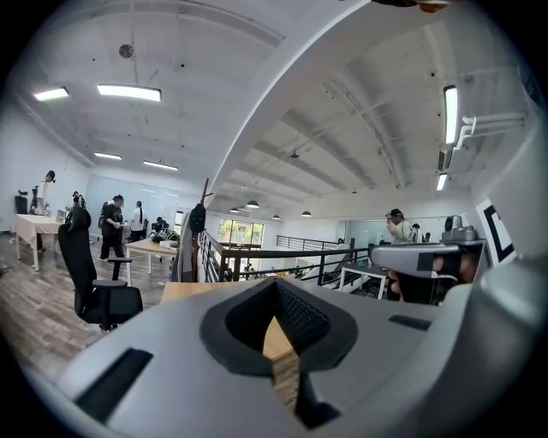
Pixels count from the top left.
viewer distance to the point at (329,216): 6.13 meters.
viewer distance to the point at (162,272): 2.18 meters.
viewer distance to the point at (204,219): 1.16 meters.
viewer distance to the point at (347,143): 2.77 meters.
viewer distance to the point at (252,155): 3.96 meters.
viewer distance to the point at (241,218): 6.64 meters.
